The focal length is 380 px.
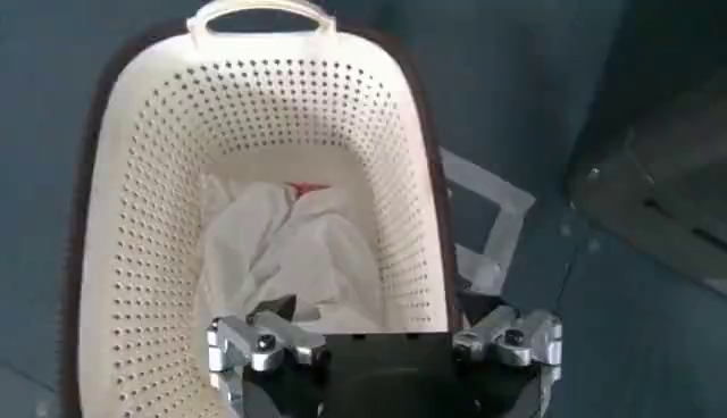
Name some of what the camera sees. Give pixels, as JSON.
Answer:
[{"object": "white perforated laundry basket", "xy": [136, 227]}]

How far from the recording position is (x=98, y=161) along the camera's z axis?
328 mm

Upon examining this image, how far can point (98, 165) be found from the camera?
1.077ft

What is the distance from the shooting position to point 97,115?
0.331m

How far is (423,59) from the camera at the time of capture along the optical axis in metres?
0.649

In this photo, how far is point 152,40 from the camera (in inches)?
13.83
